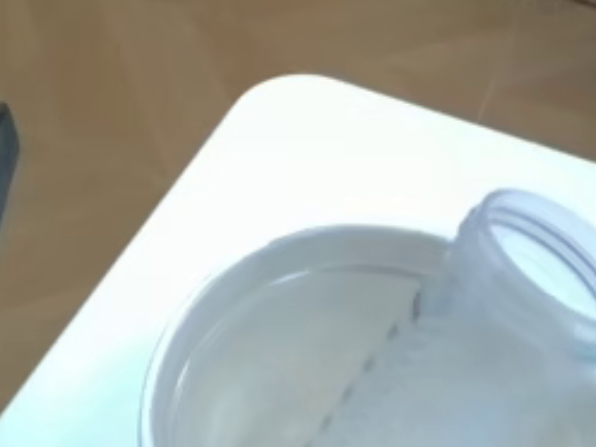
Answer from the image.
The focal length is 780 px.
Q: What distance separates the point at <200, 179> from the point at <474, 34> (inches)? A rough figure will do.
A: Best guess: 49 inches.
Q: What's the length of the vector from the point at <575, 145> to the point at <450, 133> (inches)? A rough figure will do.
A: Roughly 41 inches in a straight line.
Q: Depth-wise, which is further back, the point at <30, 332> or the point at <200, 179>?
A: The point at <30, 332> is farther.
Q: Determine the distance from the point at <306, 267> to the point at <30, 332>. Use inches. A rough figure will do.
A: Close to 38 inches.
